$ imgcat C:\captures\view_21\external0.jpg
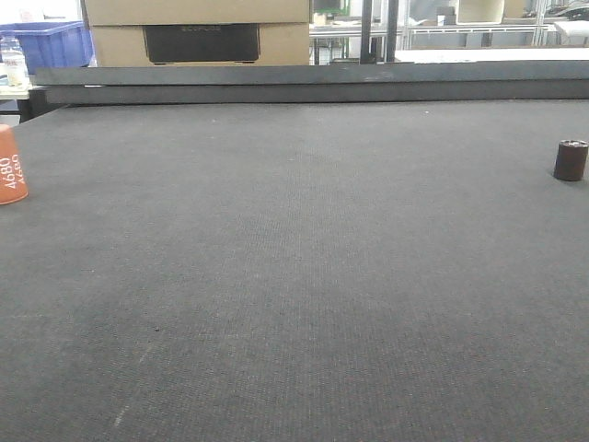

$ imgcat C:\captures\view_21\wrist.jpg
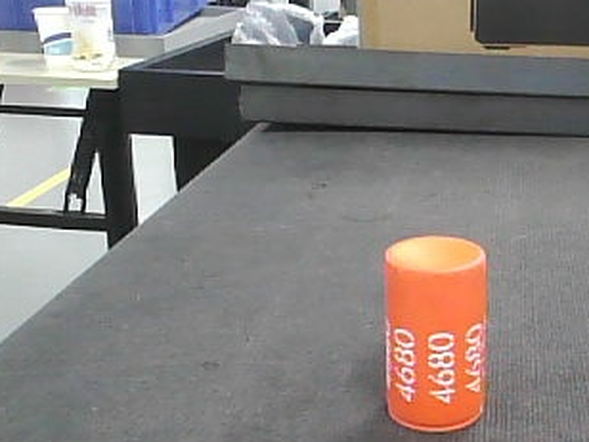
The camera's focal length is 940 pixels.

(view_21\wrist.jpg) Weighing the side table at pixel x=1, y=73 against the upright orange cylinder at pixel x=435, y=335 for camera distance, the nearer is the upright orange cylinder.
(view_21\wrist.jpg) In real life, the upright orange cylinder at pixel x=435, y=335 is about nine centimetres long.
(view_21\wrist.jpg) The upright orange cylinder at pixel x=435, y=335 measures four centimetres across.
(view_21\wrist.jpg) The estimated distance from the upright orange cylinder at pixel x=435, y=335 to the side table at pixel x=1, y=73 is one hundred twenty-two centimetres.
